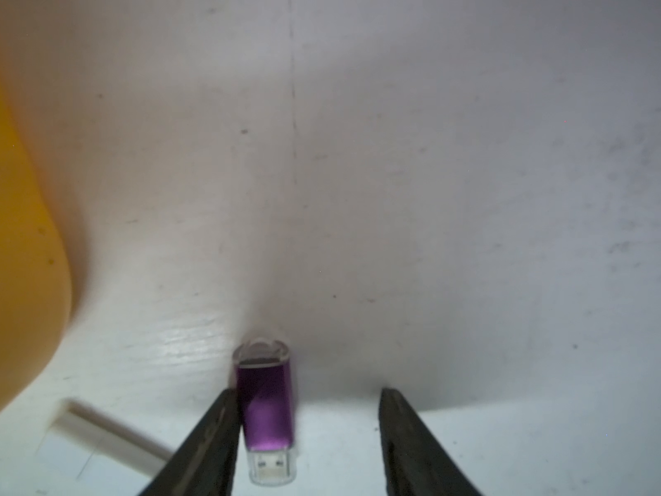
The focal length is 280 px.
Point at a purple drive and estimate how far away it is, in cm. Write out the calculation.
Position in the image: (261, 357)
Edges: (241, 413), (292, 410)
Size in pixels = √((292 - 241)² + (413 - 410)²) = 51 px
Real size ≈ 1.6 cm
Depth = focal length × real size / size in pixels = 280 × 1.6 / 51 = 8.8 cm
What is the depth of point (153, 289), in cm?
8.4
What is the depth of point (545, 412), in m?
0.097
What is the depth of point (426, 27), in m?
0.065
